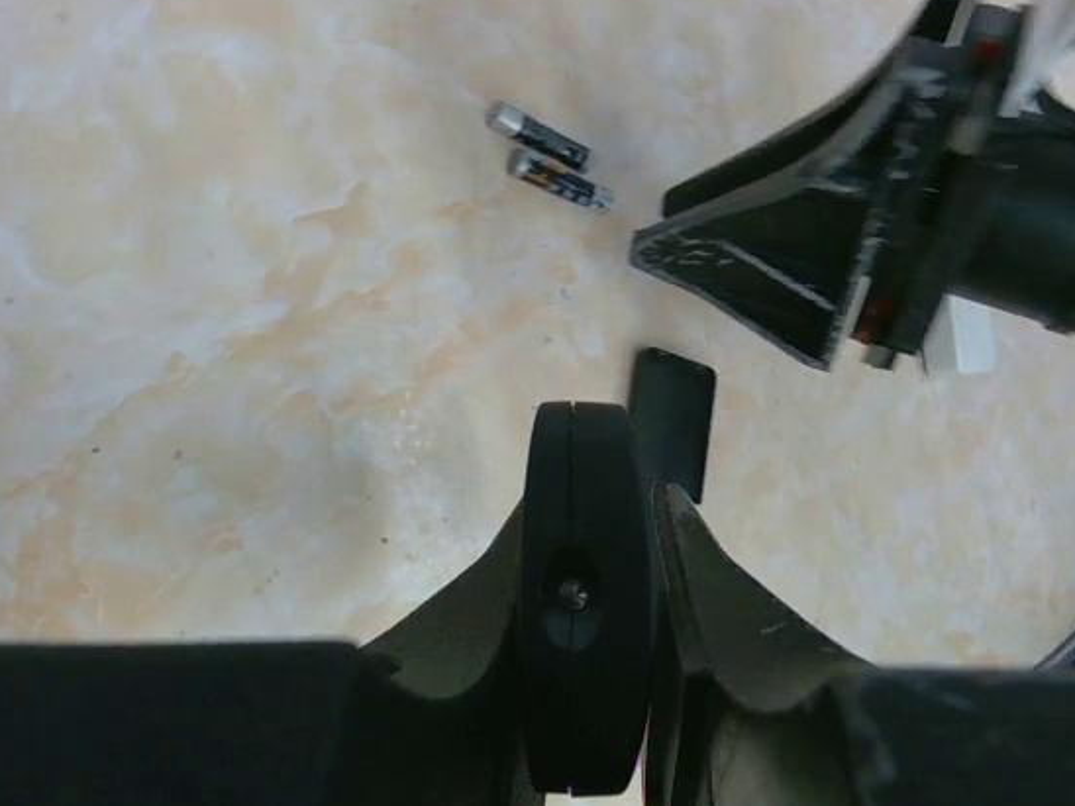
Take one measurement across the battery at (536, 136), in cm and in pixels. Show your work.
Physical size ≈ 4.2 cm
Endpoints: (489, 109), (589, 167)
Size in the image = √((589 - 489)² + (167 - 109)²) = 116 px
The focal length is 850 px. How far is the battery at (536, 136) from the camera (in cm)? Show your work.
Distance = focal length · physical size / size in the image = 850 · 4.2 / 116 = 30.8 cm
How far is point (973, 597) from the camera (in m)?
0.45
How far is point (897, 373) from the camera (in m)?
0.43
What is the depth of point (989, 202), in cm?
21.9
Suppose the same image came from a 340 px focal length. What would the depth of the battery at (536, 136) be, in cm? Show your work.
Distance = focal length · physical size / size in the image = 340 · 4.2 / 116 = 12.3 cm
